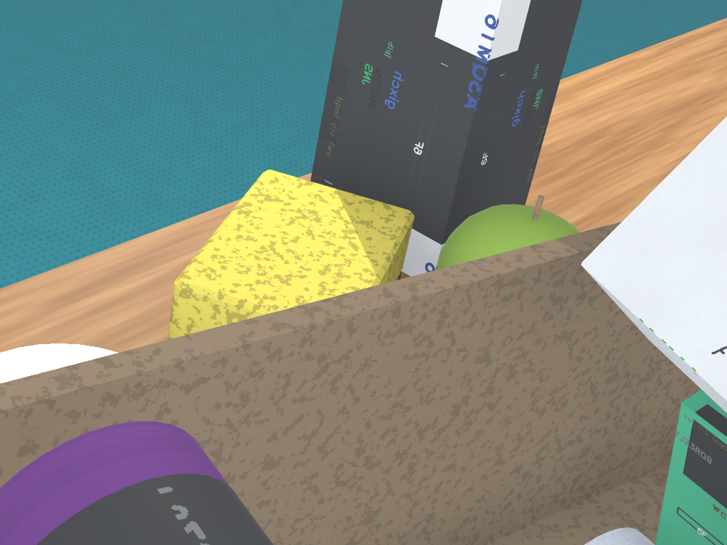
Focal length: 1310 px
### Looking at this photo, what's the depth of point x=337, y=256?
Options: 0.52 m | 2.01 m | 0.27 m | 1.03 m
0.52 m

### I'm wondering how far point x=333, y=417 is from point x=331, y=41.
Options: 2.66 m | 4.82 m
2.66 m

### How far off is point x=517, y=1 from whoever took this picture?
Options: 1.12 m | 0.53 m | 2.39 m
0.53 m

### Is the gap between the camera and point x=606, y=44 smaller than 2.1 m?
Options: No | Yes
No

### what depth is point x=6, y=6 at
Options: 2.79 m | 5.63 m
2.79 m

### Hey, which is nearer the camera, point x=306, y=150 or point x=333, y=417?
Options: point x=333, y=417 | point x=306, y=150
point x=333, y=417

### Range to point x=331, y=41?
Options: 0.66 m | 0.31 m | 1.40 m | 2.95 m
2.95 m

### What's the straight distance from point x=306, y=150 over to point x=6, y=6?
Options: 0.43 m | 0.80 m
0.80 m

